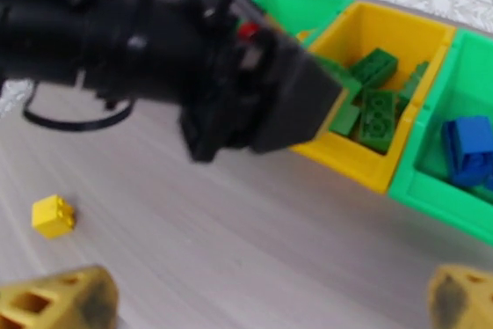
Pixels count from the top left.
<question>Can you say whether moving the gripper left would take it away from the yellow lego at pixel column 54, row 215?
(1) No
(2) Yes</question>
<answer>1</answer>
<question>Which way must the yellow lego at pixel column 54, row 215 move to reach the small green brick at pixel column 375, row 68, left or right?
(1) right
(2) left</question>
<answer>1</answer>
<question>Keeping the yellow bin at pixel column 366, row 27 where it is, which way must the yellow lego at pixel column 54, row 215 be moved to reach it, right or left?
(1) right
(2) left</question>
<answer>1</answer>
